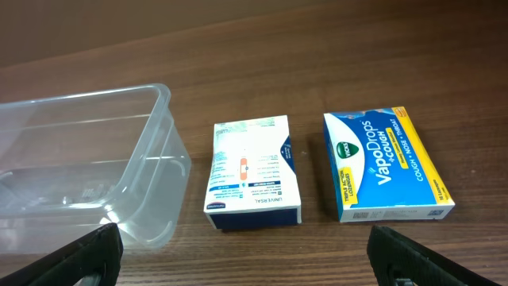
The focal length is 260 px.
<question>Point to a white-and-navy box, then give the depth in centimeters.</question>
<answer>(253,171), 22.8 cm</answer>
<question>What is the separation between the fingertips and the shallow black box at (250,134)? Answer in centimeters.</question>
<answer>Not visible.</answer>
